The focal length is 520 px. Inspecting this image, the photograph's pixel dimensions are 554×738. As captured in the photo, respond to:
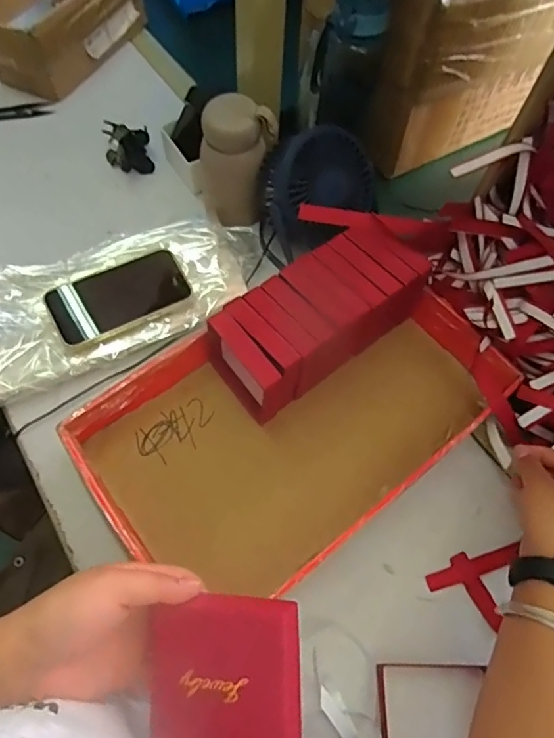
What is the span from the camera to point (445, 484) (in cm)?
52.3

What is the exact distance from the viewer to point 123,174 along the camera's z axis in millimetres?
721

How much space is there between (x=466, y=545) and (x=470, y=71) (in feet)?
1.838

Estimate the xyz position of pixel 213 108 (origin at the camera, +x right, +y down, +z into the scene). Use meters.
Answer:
(-0.069, -0.285, 0.568)

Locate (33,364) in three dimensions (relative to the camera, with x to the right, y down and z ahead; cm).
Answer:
(-25.1, -0.4, 53.7)

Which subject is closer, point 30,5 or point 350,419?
point 350,419

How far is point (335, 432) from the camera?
548mm

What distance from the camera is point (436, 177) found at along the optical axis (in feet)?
2.490

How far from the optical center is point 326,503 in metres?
0.514

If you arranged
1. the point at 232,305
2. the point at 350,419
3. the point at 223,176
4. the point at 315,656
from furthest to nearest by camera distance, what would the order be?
1. the point at 223,176
2. the point at 350,419
3. the point at 232,305
4. the point at 315,656

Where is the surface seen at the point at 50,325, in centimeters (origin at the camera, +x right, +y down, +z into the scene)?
(-24.0, -4.6, 55.1)

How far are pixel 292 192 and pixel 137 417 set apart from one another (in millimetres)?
294

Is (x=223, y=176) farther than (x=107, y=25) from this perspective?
No

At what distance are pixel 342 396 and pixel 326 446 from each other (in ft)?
0.192

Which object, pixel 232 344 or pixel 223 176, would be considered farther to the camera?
pixel 223 176

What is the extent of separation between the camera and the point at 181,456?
0.524 meters

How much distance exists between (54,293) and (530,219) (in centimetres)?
53.2

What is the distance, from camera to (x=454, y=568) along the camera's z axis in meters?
0.478

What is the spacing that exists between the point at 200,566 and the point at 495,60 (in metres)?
0.683

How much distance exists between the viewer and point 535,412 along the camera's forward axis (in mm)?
512

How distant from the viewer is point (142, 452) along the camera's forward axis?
519mm

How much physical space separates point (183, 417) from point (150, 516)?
106 mm

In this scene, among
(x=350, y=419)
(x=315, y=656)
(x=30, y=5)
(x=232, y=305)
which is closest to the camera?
(x=315, y=656)
